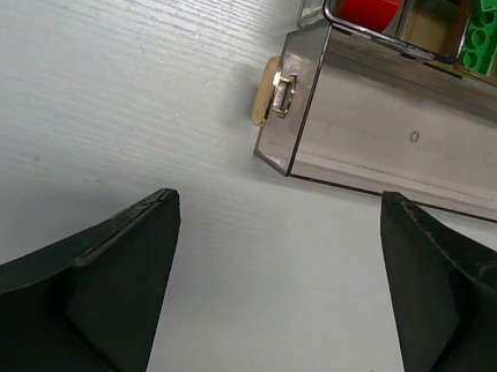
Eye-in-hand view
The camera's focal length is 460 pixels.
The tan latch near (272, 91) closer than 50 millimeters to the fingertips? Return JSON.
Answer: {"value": false}
